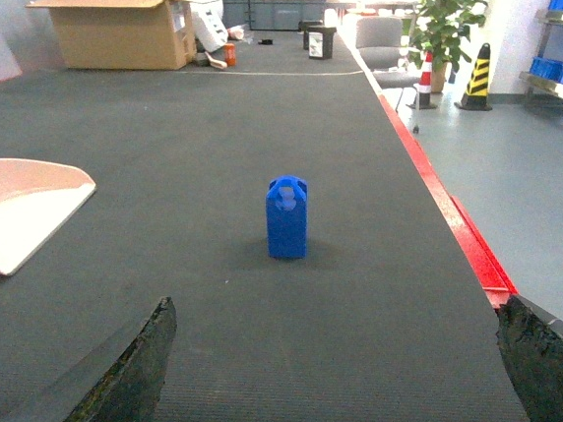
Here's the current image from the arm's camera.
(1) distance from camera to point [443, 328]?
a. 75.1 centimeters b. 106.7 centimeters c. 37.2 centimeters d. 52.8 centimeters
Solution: c
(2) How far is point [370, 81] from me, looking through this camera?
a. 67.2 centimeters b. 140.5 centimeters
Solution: b
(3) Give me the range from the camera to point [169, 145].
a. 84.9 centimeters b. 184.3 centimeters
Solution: a
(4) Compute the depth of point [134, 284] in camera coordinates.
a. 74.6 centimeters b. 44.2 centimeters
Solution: b
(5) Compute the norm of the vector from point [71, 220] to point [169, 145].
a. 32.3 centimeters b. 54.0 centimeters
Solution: a
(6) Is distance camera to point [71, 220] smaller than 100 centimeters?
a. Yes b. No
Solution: a
